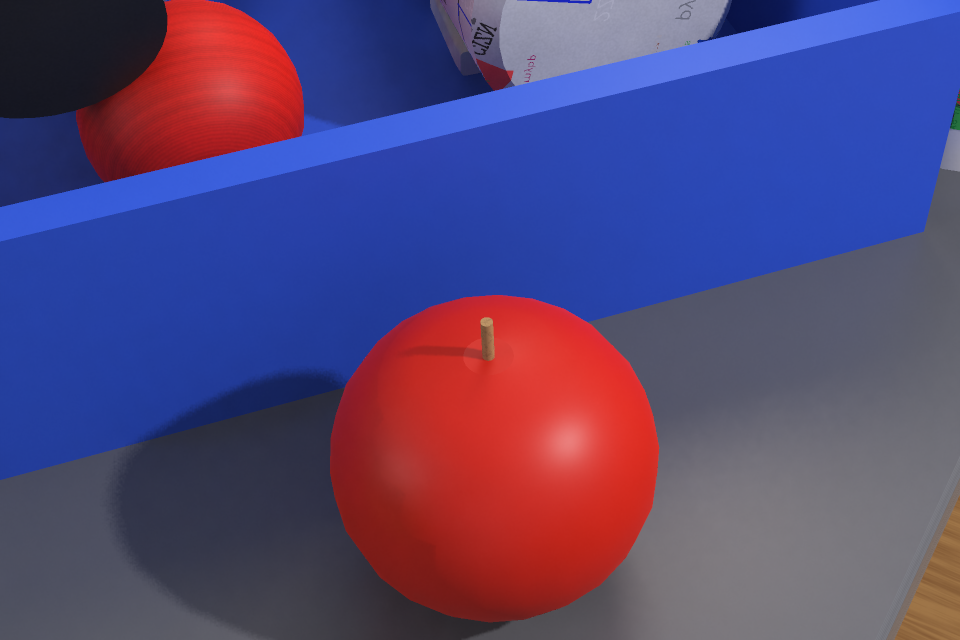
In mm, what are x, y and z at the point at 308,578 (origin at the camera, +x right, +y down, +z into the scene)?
(-40, 60, 338)

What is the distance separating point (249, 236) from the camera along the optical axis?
0.332 metres

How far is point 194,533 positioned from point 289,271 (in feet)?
0.219

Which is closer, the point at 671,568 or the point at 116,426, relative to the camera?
the point at 671,568

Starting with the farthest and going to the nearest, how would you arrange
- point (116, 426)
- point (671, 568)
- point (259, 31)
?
point (259, 31), point (116, 426), point (671, 568)

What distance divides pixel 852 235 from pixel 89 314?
20.4cm

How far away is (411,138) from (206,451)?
0.098 metres

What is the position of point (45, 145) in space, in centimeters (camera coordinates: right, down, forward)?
(-13.3, -5.3, 44.5)

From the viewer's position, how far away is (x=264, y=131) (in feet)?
1.266

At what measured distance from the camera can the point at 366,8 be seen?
48.7 cm

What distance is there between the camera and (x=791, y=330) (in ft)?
1.262

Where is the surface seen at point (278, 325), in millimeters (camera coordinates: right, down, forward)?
(-49, 1, 354)

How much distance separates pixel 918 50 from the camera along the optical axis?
357mm

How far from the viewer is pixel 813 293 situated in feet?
1.291

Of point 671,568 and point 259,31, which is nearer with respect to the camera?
point 671,568

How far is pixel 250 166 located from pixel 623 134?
8.8 cm

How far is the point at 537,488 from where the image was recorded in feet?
0.934

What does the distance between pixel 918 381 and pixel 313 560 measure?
0.521ft

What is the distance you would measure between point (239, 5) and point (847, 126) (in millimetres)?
221

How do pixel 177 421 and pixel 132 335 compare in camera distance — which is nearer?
pixel 132 335

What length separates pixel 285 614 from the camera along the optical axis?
1.089 ft

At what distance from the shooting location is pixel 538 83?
340 mm

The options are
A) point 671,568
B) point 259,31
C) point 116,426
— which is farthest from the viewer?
point 259,31
